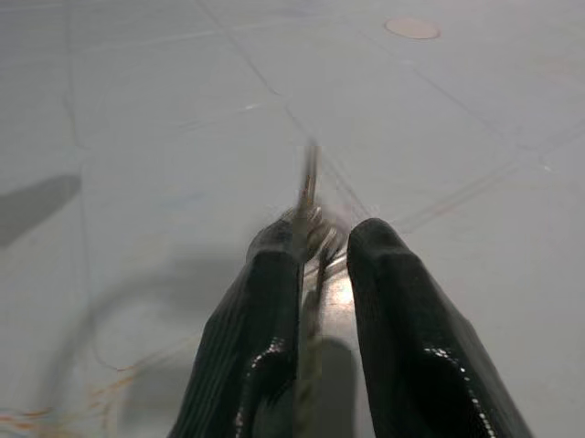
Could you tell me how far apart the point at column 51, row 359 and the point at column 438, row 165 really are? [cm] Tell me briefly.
Estimated: 16.4 cm.
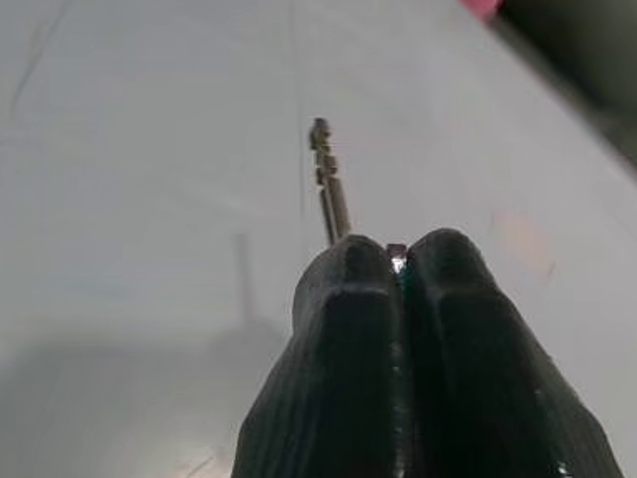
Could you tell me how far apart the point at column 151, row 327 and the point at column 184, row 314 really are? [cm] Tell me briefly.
Estimated: 1.2 cm.
